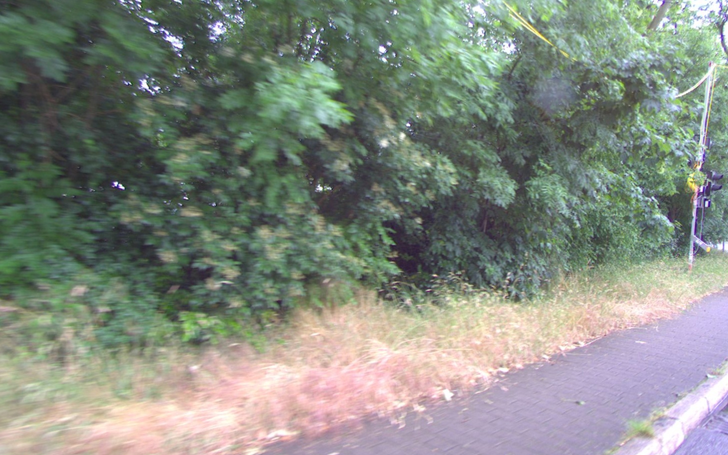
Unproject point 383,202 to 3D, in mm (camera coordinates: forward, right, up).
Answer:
(5436, 208, 256)

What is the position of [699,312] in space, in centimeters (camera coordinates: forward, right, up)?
(897, 589, -145)

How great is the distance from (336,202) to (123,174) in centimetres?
314

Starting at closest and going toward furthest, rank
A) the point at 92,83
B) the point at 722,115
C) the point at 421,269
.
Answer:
the point at 92,83 < the point at 421,269 < the point at 722,115

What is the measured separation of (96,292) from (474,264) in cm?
547

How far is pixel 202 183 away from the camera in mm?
4443

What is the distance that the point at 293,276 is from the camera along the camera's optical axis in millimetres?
5325

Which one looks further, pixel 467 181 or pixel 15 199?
pixel 467 181

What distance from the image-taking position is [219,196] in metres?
4.17

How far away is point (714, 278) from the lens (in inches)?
492

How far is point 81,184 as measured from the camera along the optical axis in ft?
13.5

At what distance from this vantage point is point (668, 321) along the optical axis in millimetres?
7940

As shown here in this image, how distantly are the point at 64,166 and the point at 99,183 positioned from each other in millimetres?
295

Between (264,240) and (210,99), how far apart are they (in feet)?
4.54

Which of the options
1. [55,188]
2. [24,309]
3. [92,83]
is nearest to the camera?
[24,309]

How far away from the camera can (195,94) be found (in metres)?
3.85

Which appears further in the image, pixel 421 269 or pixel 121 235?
pixel 421 269

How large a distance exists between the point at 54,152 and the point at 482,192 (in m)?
4.69

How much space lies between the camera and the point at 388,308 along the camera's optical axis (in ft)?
24.7

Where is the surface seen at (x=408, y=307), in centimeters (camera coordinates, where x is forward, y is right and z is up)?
(751, 66, -115)

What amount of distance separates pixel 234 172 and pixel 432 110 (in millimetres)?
1743

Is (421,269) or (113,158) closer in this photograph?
(113,158)

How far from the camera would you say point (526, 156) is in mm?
8364
